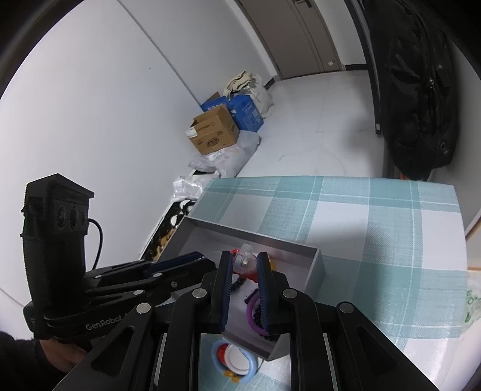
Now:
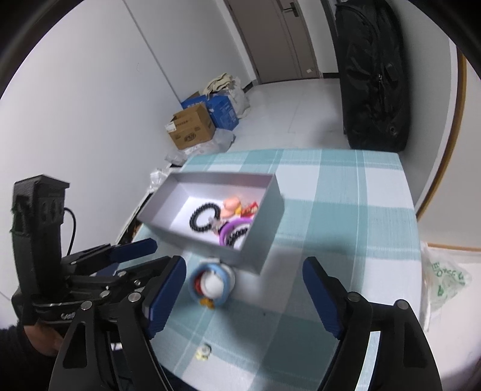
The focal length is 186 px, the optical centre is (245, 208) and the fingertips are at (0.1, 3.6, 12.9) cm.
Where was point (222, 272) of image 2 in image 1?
[249, 354]
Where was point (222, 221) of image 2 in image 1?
[252, 288]
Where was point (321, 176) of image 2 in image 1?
[371, 223]
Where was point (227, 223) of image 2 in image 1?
[256, 291]
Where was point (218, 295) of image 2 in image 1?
[244, 371]
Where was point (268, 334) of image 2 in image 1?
out of view
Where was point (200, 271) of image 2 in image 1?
[224, 344]
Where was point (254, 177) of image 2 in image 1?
[293, 246]
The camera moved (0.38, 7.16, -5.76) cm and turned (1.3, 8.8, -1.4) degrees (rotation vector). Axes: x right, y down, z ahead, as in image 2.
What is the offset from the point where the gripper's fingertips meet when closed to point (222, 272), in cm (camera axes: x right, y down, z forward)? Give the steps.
Same point in image 1: (249, 354)
Lens distortion: too large to triangulate
Depth by eye: about 18.8 cm
Right of the camera: about -2.4 cm
Down from the camera: about 6.8 cm
From the fingertips = (right, down, depth) - fingertips = (-2.4, 6.8, 18.8) - (0.1, 3.6, 12.9) = (-2.5, 3.2, 5.9) cm
Between the fingers? no
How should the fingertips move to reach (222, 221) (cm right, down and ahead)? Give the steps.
Same point in image 1: (252, 288)
Lens distortion: small
Without the rotation = (252, 288) rotated by (-1.3, -8.8, 1.4) degrees = (221, 293)
Parallax in y = 293 - 221 = 72 px
Pixels from centre = 293 - 208 = 85 px
Depth = (focal length * move down - pixels from centre * move ahead) / parallax = (186 * 7.16 - 85 * (-5.76)) / 72 = (1331.76 - (-489.6)) / 72 = 1821.36 / 72 = 25.3 cm
Right of the camera = (x - centre x) * depth / focal length = (222 - 245) * 25.3 / 186 = -3.1 cm
Down from the camera = (y - centre y) * depth / focal length = (221 - 208) * 25.3 / 186 = 1.8 cm
From the fingertips = (right, down, depth) - fingertips = (-3.1, 1.8, 25.3) - (0.1, 3.6, 12.9) = (-3.2, -1.8, 12.4) cm
Between the fingers? no
